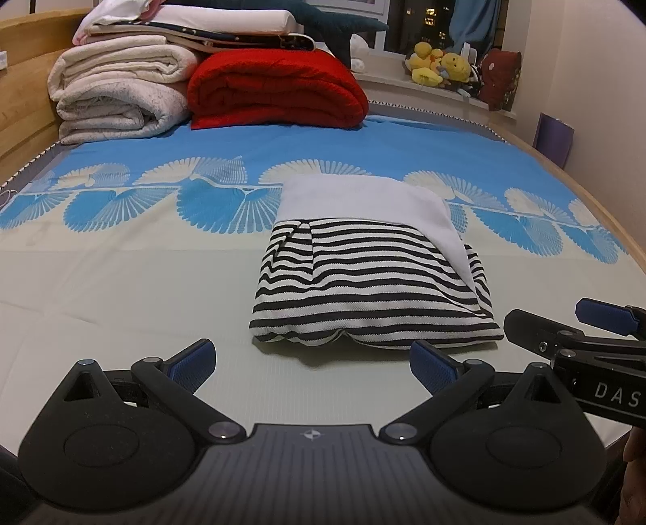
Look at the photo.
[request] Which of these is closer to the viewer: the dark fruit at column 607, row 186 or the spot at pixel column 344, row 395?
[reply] I can't spot any dark fruit.
